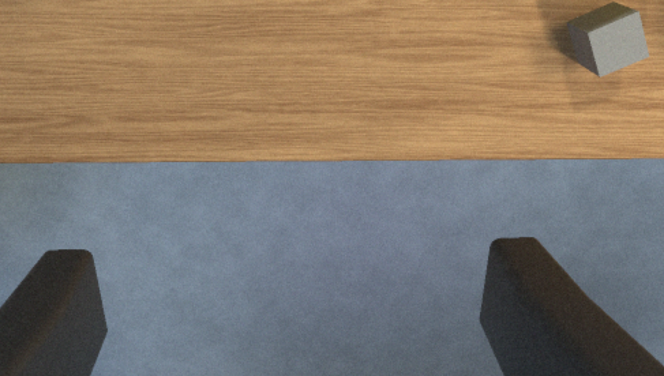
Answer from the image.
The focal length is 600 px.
<question>How far is the surface at [441, 91] from where the picture was taken in metres? Reply in plain English.</question>
<answer>Along the camera's viewing axis, the surface at [441, 91] is 0.411 m out.</answer>
<question>which is nearer, the surface at [417, 172] or the surface at [630, 49]
Reply in plain English.</question>
<answer>In the depth comparison of the surface at [417, 172] and the surface at [630, 49], the closer one is the surface at [630, 49].</answer>
<question>Say how much deeper the surface at [187, 168] sits than the surface at [51, 117]. In metres, please. Reply in plain English.</question>
<answer>Along the optical axis, the surface at [187, 168] is offset behind the surface at [51, 117] by 0.850 m.</answer>
<question>From this vantage point, how far off is the surface at [85, 37] in metres? Reply in plain English.</question>
<answer>The surface at [85, 37] has a depth from the camera of 0.377 m.</answer>
<question>depth from camera for the surface at [153, 139]
In metres, please. Reply in plain English.</question>
<answer>The depth of the surface at [153, 139] is 0.414 m.</answer>
